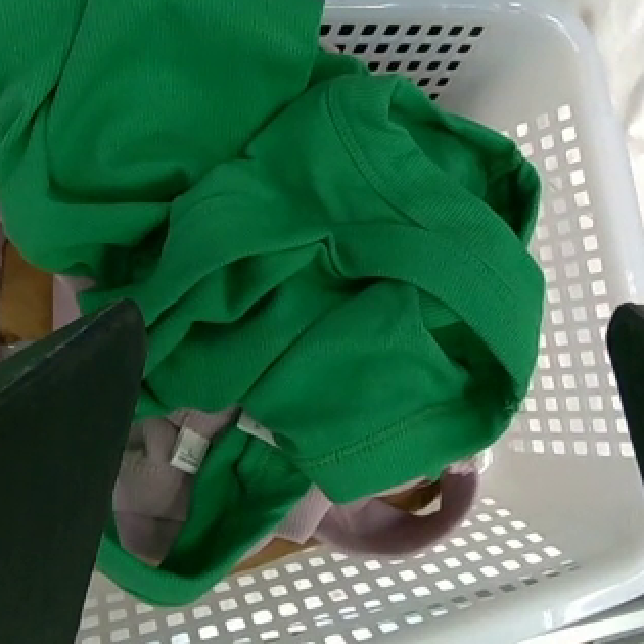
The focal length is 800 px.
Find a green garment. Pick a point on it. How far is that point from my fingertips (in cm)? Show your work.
Where the fingertips would meet: pixel (383, 321), depth ~ 14.9 cm
Green garment: pixel (250, 234), depth ~ 27.4 cm
Ahead = object depth - fingertip depth = 27.4 - 14.9 = 12.5 cm
Right of the fingertips ~ -4.7 cm
Down from the fingertips ~ -1.4 cm
Distance = sqrt(ahead**2 + right**2 + down**2) = sqrt(12.5**2 + (-4.7)**2 + (-1.4)**2) = 13.4 cm
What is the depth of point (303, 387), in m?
0.276
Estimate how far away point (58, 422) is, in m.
0.109
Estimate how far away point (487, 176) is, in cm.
33.4
